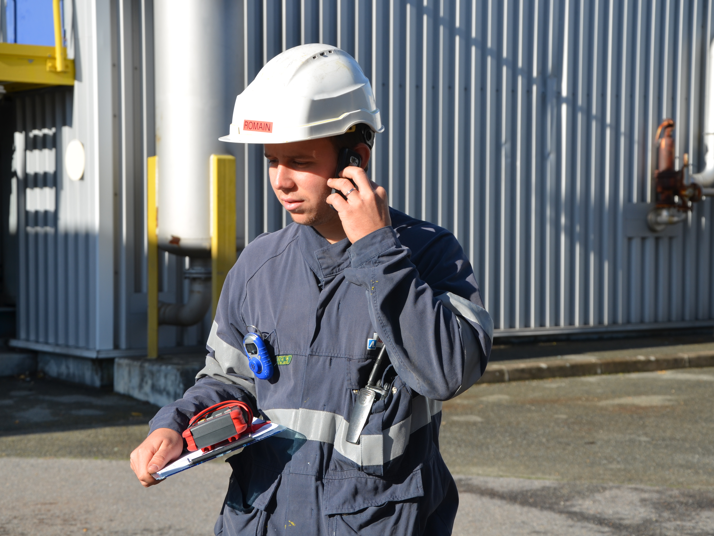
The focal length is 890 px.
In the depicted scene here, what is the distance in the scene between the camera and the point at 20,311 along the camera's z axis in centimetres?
945

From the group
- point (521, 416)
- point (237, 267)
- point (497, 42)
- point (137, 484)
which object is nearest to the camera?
point (237, 267)

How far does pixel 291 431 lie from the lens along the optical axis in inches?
80.5

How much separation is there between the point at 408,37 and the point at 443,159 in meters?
1.41

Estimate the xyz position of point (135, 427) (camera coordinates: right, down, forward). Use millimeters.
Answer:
(-1688, 1217, 6808)

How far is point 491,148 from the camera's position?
10.5m

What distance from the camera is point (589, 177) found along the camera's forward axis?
439 inches

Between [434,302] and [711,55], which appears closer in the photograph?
[434,302]

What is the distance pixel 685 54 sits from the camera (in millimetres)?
11748

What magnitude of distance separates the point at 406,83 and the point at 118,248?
12.0ft

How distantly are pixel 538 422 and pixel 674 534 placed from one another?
2.67 meters

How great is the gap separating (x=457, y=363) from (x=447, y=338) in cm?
6

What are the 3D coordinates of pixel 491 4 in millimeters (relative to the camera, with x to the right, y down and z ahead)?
(1571, -3064, 10379)

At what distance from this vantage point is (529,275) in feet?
35.4

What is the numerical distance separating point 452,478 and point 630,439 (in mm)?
4679

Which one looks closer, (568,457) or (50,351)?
(568,457)

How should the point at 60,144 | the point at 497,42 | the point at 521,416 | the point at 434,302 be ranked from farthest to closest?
the point at 497,42 > the point at 60,144 > the point at 521,416 > the point at 434,302

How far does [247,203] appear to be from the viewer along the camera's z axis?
352 inches

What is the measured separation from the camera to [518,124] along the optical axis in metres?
10.7

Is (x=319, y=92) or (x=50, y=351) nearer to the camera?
(x=319, y=92)

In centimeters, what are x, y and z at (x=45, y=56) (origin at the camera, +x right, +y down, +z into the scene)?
(-292, -198, 837)

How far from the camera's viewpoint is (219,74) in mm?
7471

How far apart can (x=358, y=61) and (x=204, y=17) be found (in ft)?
7.88
